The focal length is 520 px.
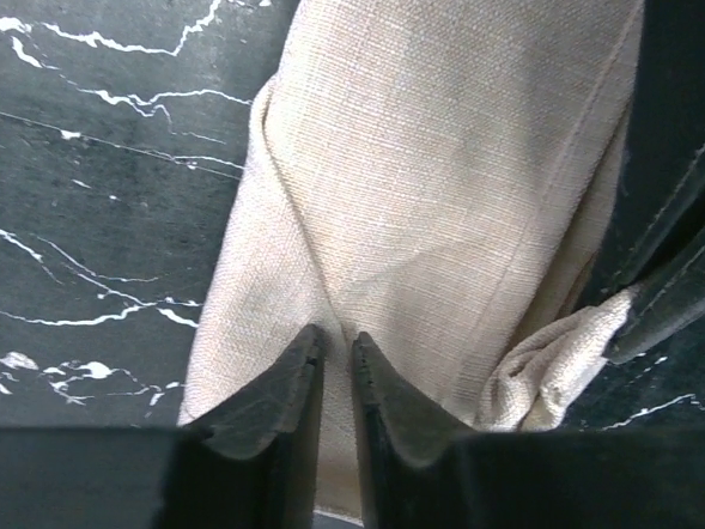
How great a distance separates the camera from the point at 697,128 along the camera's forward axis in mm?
73

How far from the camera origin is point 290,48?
12.1cm

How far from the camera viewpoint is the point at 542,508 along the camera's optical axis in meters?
0.03

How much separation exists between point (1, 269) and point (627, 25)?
17.6cm

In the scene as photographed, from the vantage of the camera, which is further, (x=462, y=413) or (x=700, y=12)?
(x=462, y=413)

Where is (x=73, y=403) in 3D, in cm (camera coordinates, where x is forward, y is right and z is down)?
(15.6, -8.6, 4.3)

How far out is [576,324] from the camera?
0.360 ft

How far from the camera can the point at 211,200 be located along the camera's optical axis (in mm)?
140

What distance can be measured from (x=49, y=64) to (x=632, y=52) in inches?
5.69

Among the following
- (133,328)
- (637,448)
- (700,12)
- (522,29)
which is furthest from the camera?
(133,328)

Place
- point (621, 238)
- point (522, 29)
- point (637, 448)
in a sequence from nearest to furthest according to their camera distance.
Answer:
point (637, 448)
point (621, 238)
point (522, 29)

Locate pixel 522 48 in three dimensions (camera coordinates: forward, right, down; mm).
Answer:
(130, 42, -54)

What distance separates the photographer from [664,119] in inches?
3.01

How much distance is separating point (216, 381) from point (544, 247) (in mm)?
101

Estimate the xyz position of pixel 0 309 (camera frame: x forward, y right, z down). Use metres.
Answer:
(0.143, -0.099, 0.013)

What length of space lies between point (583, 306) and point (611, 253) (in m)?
0.02

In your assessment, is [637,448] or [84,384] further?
[84,384]

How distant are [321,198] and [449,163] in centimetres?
3.5

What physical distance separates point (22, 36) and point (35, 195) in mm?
38

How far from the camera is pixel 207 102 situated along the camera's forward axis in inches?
5.18

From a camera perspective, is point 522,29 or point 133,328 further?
point 133,328

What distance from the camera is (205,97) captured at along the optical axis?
13.1 centimetres

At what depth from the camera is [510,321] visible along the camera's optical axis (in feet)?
0.51
